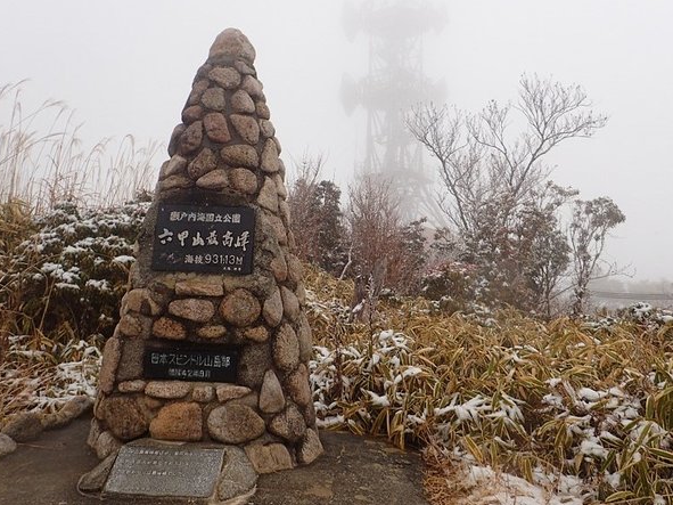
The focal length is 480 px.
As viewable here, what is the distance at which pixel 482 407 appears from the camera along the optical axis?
3095 mm

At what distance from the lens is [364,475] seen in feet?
8.63

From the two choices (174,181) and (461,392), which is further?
(461,392)

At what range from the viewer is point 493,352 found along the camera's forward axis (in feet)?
11.9

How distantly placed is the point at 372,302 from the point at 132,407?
2.34 metres

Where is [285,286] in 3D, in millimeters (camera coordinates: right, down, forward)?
(-306, 206, 2883)

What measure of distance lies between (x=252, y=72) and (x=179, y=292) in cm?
144

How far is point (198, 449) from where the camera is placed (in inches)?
97.3

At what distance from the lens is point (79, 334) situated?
4.31m

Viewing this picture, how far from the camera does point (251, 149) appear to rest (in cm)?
284

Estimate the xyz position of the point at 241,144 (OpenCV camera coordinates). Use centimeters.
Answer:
(-56, -64, 283)

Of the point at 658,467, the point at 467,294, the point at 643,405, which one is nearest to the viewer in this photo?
the point at 658,467

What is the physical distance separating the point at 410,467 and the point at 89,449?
186 cm

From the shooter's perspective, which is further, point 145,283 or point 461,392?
point 461,392

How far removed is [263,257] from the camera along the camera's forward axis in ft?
9.04

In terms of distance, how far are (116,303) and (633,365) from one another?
4.20m

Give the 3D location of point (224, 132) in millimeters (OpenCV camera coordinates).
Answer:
(-649, -698, 2806)

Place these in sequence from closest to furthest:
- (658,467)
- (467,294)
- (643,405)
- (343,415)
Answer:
(658,467)
(643,405)
(343,415)
(467,294)

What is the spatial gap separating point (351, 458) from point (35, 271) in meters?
3.27

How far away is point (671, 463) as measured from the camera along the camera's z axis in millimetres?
2427

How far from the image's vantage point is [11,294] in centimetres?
417

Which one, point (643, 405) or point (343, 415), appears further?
point (343, 415)

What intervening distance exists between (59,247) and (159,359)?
2484 mm
